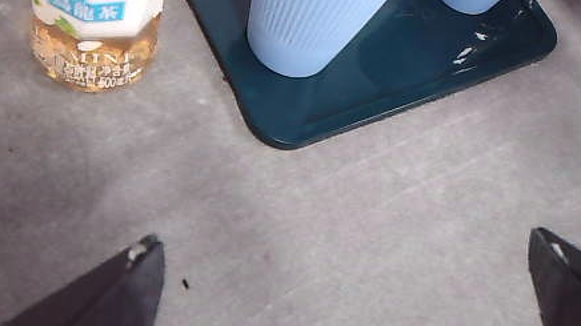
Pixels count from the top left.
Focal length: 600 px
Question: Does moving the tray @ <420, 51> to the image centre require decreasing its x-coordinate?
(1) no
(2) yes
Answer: (2) yes

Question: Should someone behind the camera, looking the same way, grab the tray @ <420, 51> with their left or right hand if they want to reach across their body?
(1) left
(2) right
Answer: (1) left

